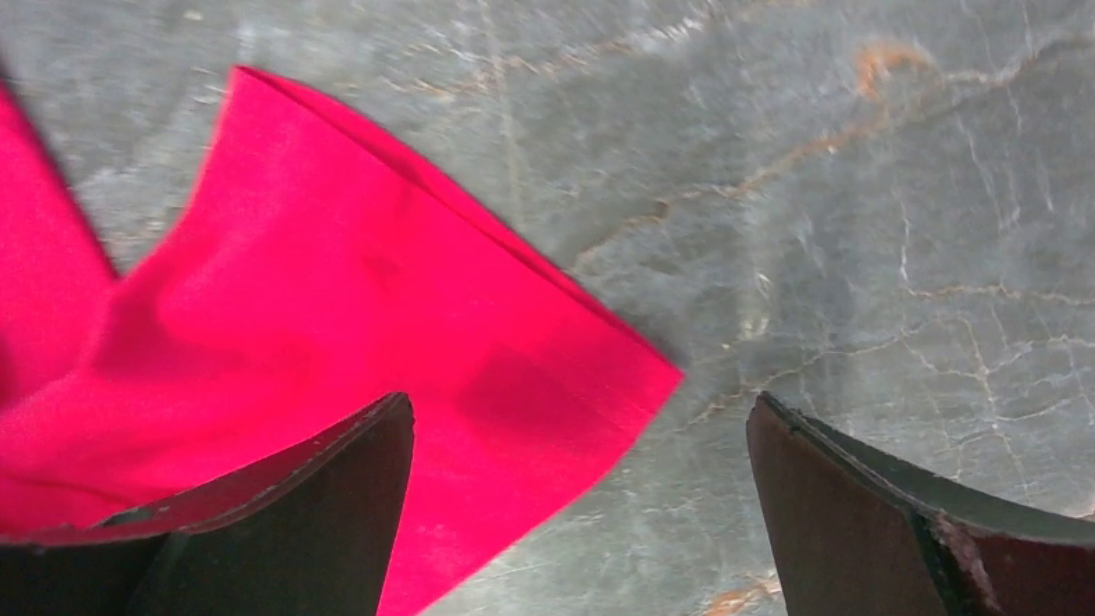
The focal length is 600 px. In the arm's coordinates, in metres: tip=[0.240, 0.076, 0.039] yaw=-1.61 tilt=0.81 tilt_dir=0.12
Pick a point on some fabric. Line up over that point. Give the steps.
Fabric: pixel (336, 288)
Where the gripper would land: (597, 383)
Offset right in the image ≈ -0.084 m
Offset up in the image ≈ 0.028 m
Image right, in the arm's axes = (cos(yaw), sin(yaw)) = (cos(-1.61), sin(-1.61)) = (-0.039, -0.999)
Image up, in the arm's axes = (-sin(yaw), cos(yaw)) = (0.999, -0.039)
Move = offset right × image right + offset up × image up = -0.084 × (-0.039, -0.999) + 0.028 × (0.999, -0.039) = (0.031, 0.083) m
Goal = tip + move = (0.240, 0.076) + (0.031, 0.083) = (0.271, 0.159) m
Length of the move = √(0.031² + 0.083²) = 0.089 m
Lined up before the move (within 0.02 m)? 0.089 ≥ 0.02, so no
